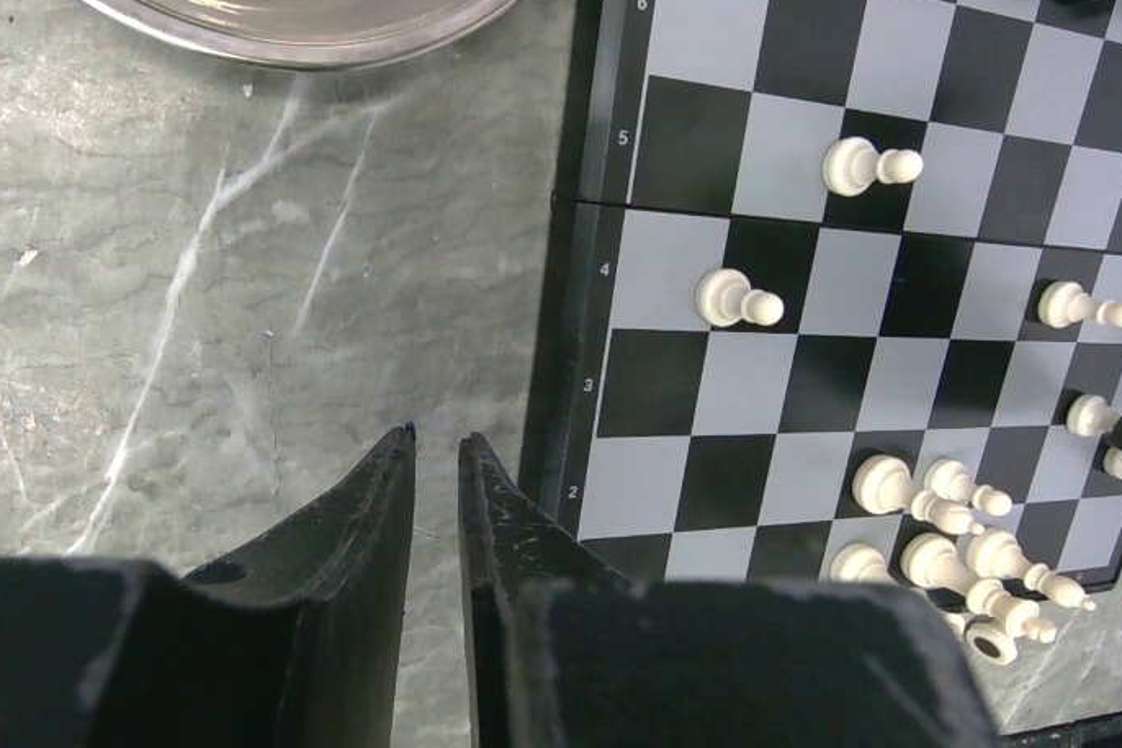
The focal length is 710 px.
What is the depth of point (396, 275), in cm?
18.6
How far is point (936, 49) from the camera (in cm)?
19.9
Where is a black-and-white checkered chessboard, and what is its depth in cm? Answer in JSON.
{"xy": [776, 56], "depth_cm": 18.5}
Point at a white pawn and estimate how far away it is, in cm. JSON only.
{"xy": [728, 301], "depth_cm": 19.2}
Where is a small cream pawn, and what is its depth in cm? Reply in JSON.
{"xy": [1070, 306], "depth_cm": 23.5}
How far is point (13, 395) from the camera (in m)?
0.165
